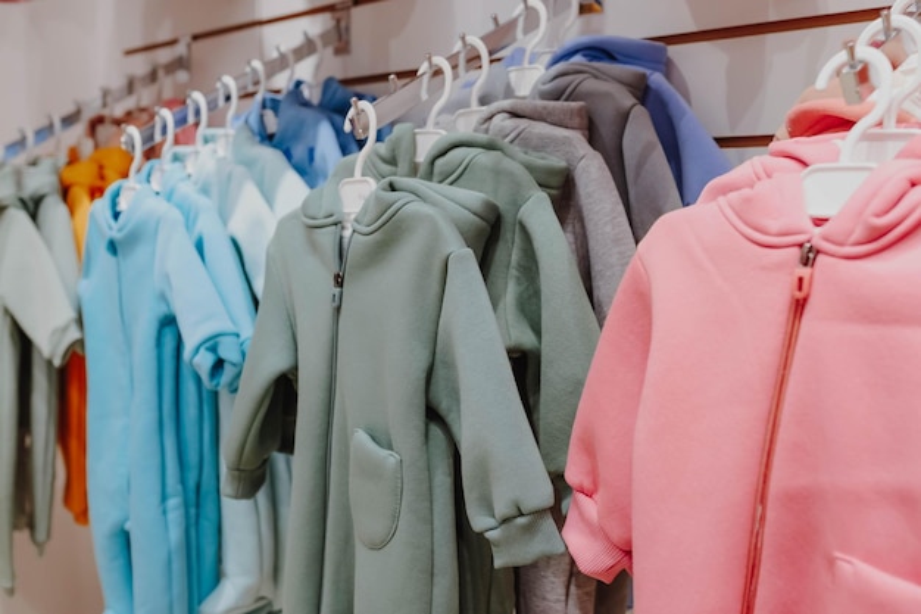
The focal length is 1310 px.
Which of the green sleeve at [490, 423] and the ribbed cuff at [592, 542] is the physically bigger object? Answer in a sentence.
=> If the green sleeve at [490, 423] and the ribbed cuff at [592, 542] were placed side by side, the bigger would be the green sleeve.
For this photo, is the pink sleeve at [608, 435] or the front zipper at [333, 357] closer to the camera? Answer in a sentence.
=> Looking at the pink sleeve at [608, 435] and the front zipper at [333, 357], what sits nearer the lens is the pink sleeve.
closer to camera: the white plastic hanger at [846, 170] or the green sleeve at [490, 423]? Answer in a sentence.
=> Between the white plastic hanger at [846, 170] and the green sleeve at [490, 423], the one that comes first in depth is the white plastic hanger.
